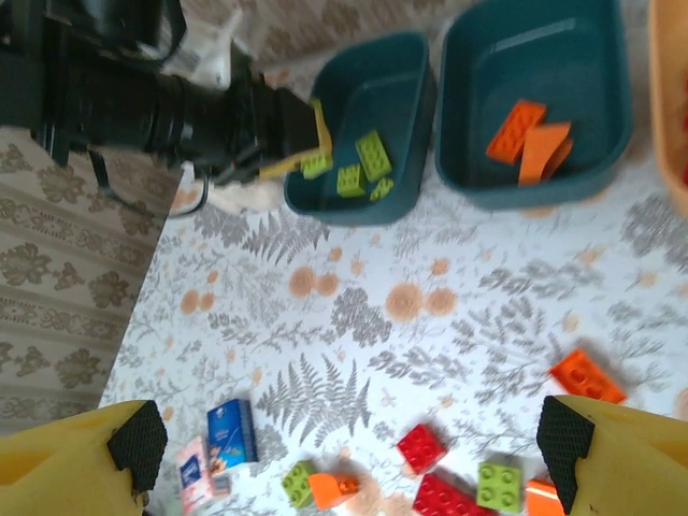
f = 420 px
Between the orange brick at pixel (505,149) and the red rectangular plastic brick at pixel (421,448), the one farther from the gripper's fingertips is the orange brick.
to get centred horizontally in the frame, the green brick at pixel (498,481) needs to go left.
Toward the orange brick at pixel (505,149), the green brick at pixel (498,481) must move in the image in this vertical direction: up.
